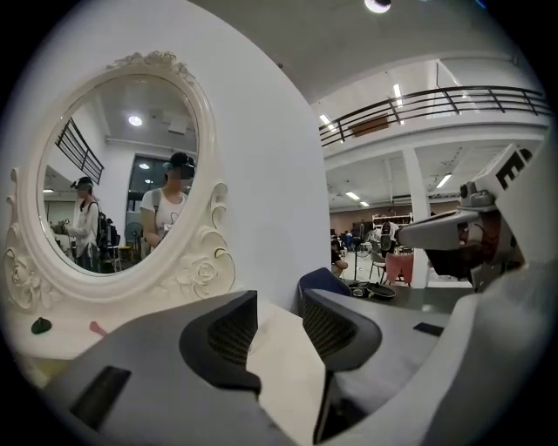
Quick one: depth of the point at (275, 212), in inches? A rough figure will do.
approx. 21 inches
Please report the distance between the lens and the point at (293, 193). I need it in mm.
approx. 616 millimetres
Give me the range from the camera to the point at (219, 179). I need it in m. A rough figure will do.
approx. 0.32 metres
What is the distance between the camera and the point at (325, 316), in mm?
approx. 64 millimetres
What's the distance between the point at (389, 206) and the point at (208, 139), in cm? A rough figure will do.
approx. 668 centimetres
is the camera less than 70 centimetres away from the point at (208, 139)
yes
